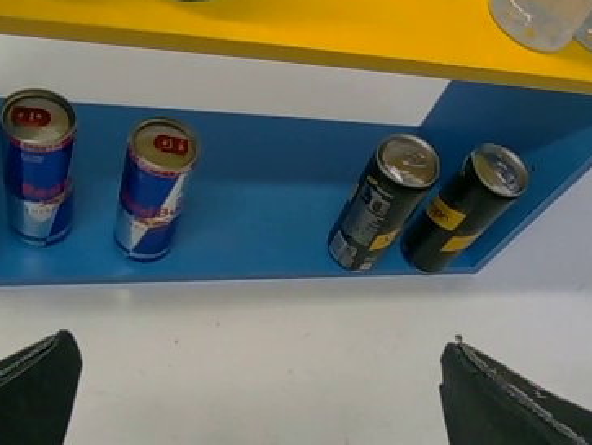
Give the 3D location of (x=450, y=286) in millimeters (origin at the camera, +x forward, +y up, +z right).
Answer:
(676, -68, 164)

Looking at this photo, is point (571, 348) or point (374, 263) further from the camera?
point (571, 348)

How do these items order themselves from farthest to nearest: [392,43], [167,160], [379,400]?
1. [379,400]
2. [167,160]
3. [392,43]

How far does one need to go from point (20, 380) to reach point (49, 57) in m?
0.624

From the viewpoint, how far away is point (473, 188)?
1.816 feet

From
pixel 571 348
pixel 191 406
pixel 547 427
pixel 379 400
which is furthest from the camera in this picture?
pixel 571 348

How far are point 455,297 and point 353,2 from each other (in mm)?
358

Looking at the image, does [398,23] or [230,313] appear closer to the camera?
[398,23]

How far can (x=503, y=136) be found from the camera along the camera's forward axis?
2.131ft

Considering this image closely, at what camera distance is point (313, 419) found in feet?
1.771

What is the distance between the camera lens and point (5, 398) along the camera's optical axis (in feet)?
0.357

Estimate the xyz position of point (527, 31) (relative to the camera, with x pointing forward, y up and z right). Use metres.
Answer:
(0.448, 0.129, 0.157)

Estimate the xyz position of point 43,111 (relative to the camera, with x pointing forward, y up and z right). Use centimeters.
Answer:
(45.0, 7.7, -17.7)

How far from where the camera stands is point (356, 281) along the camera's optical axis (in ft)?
2.099

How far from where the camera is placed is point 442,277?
679 millimetres

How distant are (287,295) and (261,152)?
16.6cm

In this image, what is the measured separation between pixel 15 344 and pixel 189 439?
158mm

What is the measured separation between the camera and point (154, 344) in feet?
1.744

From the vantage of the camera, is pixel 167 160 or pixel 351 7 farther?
pixel 167 160

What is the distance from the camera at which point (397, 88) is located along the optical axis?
83.0 centimetres

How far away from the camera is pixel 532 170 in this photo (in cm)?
61.0

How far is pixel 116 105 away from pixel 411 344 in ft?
1.252
